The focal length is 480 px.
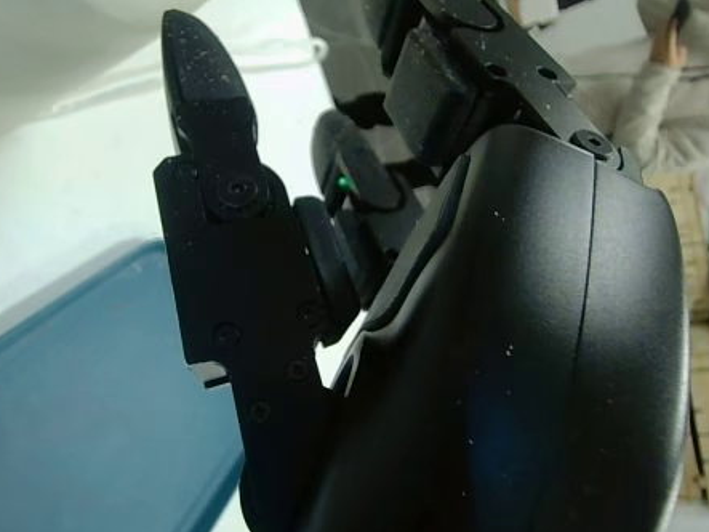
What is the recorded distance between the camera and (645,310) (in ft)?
0.227

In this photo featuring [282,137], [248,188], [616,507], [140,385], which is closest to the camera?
[616,507]

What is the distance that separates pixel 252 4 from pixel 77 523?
40.3cm

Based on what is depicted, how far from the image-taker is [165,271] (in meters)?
0.291

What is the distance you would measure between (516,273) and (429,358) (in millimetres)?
17

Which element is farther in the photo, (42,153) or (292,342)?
(42,153)

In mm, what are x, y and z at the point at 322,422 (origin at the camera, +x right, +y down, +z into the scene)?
(-5, 23, 72)

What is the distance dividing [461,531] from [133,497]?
0.840 ft

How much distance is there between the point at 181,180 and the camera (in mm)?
82

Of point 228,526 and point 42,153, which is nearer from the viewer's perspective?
point 42,153

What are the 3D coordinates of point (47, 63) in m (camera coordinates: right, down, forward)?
(-0.087, -0.057, 0.130)

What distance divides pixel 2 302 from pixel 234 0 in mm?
306

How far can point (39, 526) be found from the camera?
216 mm

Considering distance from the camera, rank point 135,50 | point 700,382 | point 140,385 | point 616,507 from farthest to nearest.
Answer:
point 700,382 > point 140,385 > point 135,50 > point 616,507

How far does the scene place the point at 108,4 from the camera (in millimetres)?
112

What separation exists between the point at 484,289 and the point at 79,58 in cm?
13.1

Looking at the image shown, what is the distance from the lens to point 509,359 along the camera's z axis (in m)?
0.063

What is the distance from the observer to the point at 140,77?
0.976 feet

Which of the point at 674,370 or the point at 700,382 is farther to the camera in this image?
the point at 700,382

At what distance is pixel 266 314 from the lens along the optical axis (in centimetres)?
7.6

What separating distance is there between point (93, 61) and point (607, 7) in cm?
319.3

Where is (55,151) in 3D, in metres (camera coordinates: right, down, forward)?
(-0.157, -0.060, 0.244)

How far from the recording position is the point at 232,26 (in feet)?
1.276
